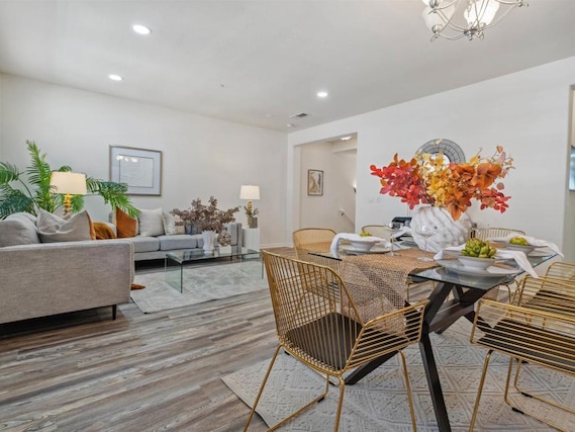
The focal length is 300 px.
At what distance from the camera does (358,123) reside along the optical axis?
539 centimetres

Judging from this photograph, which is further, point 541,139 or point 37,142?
point 37,142

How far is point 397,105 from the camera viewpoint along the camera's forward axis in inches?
186

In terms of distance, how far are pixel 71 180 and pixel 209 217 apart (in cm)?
176

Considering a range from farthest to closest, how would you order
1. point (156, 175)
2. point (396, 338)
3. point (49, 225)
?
point (156, 175) > point (49, 225) > point (396, 338)

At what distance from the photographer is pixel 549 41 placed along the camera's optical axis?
9.25 ft

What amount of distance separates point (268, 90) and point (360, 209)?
250 cm

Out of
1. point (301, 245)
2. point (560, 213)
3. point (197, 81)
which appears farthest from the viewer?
point (197, 81)

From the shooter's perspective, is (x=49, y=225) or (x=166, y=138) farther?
(x=166, y=138)

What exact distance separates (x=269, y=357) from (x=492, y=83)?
13.6 feet

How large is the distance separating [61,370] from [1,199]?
9.88 ft

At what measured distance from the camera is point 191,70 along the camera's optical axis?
377cm

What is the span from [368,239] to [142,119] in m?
4.85

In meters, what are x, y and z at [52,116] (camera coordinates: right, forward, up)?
(-3.44, 4.43, 1.45)

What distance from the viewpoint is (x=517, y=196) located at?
3.48 metres

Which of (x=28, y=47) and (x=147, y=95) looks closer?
(x=28, y=47)

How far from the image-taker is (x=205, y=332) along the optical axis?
7.69 feet

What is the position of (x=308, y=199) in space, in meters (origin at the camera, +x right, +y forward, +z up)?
(0.53, 7.26, 0.40)

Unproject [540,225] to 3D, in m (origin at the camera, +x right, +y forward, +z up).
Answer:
(2.91, 3.32, -0.11)

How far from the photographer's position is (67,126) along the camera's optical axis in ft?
14.9

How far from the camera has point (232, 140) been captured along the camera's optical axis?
6.18m

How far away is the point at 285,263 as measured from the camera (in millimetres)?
1164

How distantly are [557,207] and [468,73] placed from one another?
6.10 feet
